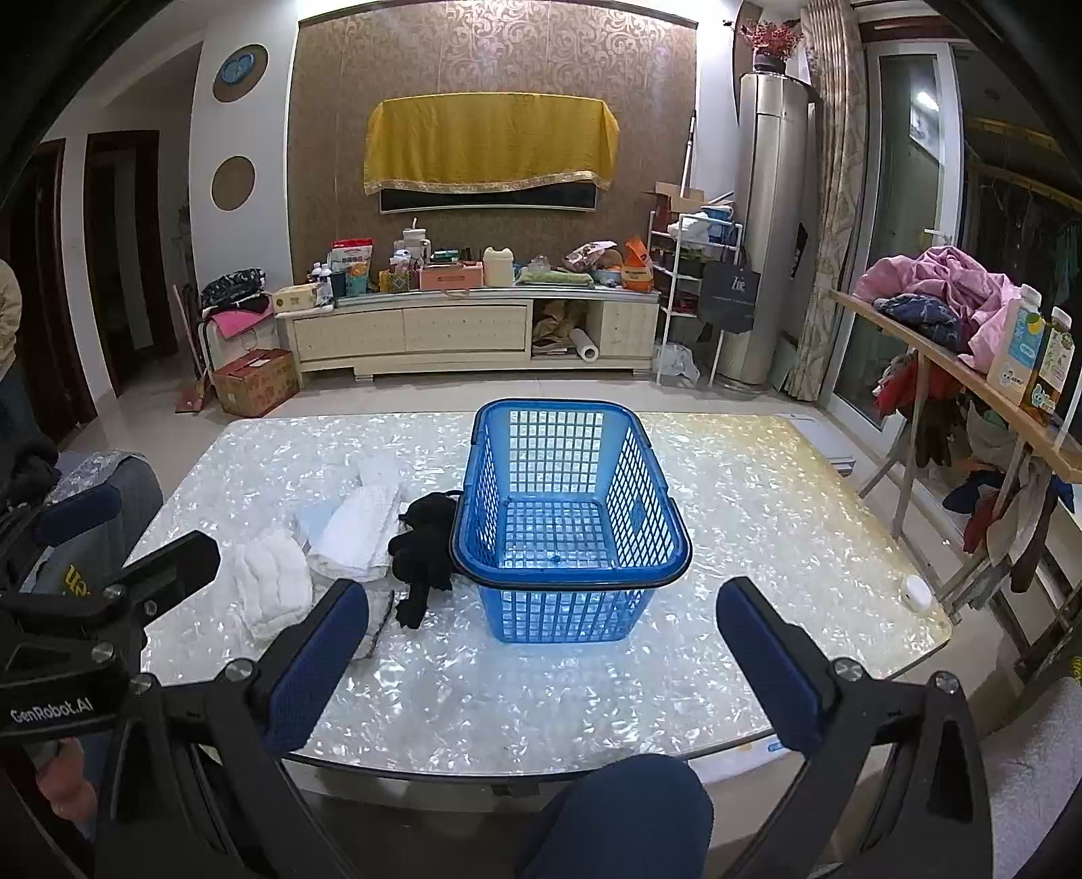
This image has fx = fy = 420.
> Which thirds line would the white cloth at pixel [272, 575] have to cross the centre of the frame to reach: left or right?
right
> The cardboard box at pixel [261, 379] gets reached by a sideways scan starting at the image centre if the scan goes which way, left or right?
left
